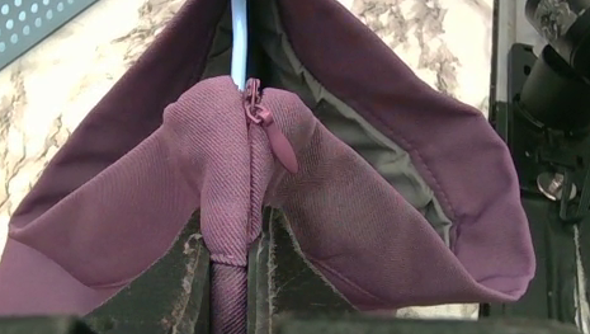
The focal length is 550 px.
[INFO] which nearer the spot at [193, 59] vs the spot at [239, 262]: spot at [239, 262]
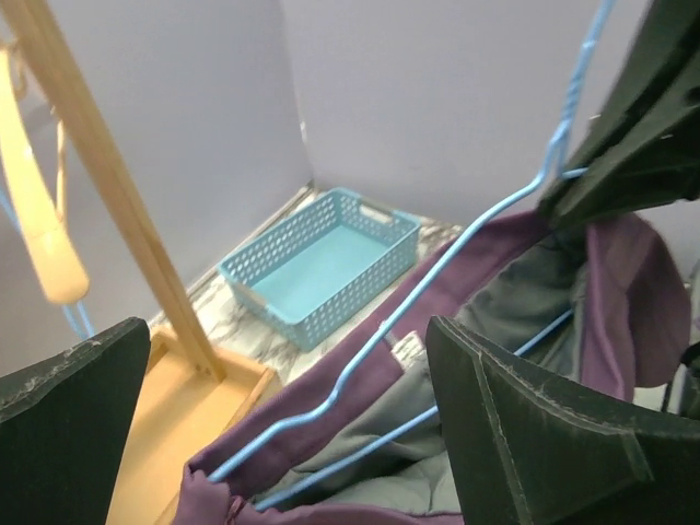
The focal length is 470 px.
[INFO] which nearer the spot at [98, 306] vs the spot at [179, 307]: spot at [179, 307]
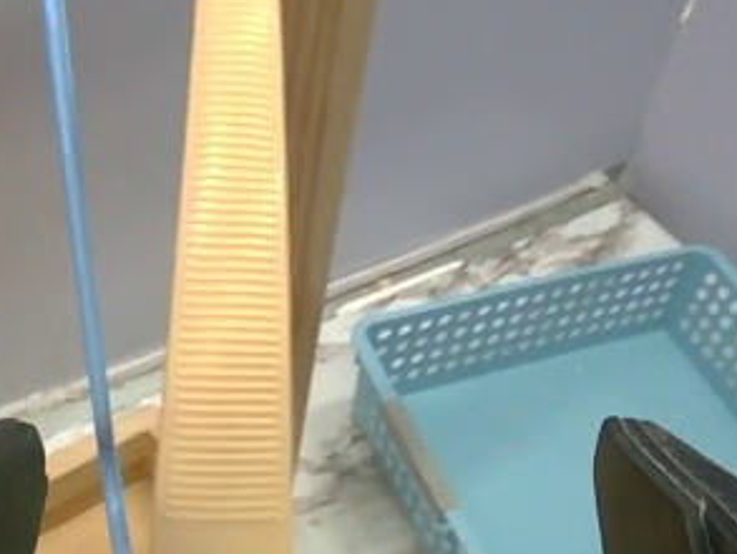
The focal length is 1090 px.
[INFO] which nearer the spot at [54, 436] vs the spot at [225, 147]: spot at [225, 147]
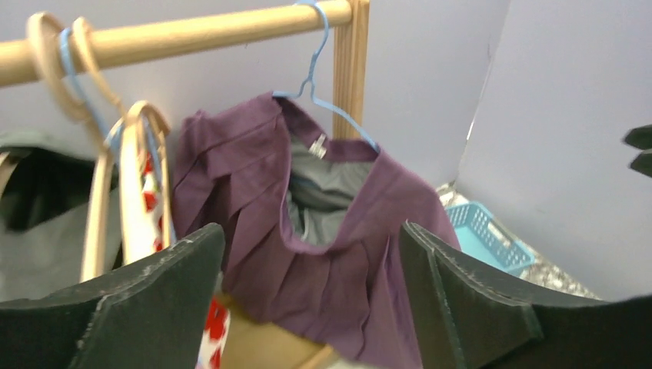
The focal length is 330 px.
[INFO] which nearer the spot at [34, 100] vs the spot at [612, 43]: spot at [34, 100]
